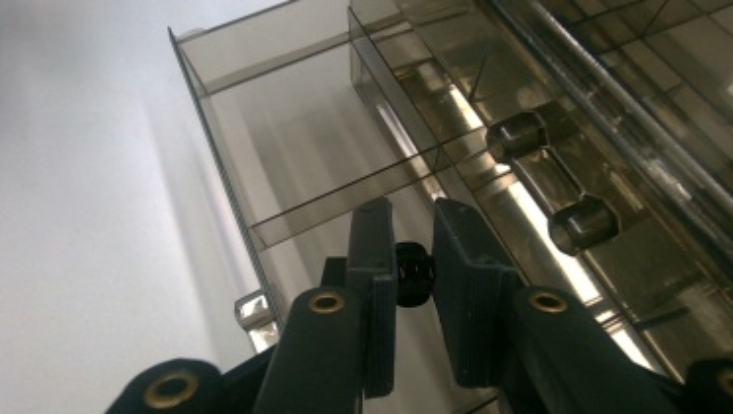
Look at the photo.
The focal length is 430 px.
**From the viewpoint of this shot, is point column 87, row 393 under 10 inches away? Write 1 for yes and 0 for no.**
1

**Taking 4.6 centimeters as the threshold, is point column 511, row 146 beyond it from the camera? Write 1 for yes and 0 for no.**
1

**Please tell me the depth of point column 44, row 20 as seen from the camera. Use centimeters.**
About 23.5 centimeters.

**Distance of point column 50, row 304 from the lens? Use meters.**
About 0.165 meters.

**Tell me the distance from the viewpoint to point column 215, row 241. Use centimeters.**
About 18.1 centimeters.

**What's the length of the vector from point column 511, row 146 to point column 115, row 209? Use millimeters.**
About 167 millimeters.

